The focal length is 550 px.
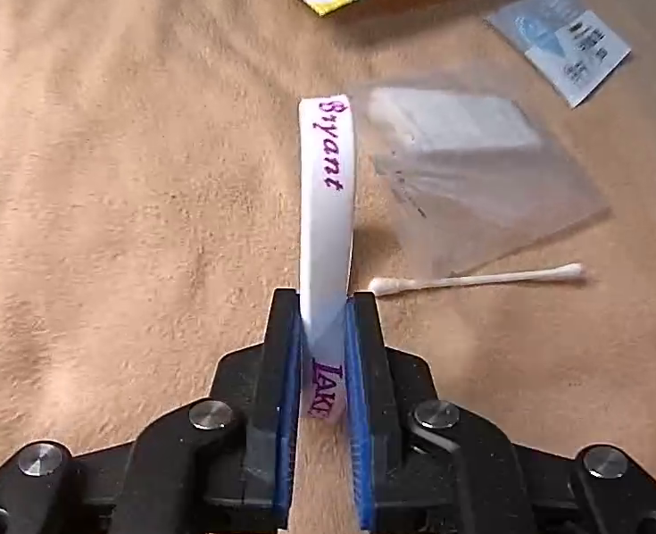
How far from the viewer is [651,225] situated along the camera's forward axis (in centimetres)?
20.4

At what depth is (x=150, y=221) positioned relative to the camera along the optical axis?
155 millimetres

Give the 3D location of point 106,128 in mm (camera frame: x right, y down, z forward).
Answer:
(-71, -42, 161)

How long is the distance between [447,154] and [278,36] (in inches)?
3.06

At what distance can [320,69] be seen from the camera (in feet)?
0.631

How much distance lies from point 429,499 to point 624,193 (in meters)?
0.184

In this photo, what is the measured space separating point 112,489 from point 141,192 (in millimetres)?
105

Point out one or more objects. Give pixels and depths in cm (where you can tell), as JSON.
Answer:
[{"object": "cotton swab", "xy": [479, 277], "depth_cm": 17.2}, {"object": "white wristband", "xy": [327, 219]}, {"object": "tan blanket", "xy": [49, 158], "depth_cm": 15.3}, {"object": "small blue-and-white sachet", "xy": [564, 42], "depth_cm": 23.8}, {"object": "clear plastic bag", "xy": [474, 175]}]

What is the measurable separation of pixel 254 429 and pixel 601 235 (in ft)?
0.538

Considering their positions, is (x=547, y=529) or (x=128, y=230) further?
(x=128, y=230)

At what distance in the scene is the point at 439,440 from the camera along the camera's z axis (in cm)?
8.0

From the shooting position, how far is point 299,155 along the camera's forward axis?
0.175 m

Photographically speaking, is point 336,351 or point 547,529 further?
point 336,351

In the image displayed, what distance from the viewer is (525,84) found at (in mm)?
218

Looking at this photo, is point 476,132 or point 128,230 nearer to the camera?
point 128,230

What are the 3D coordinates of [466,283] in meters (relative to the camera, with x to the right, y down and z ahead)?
(0.043, 0.006, 0.170)

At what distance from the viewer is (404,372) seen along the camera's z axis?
0.098m

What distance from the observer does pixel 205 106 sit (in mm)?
174
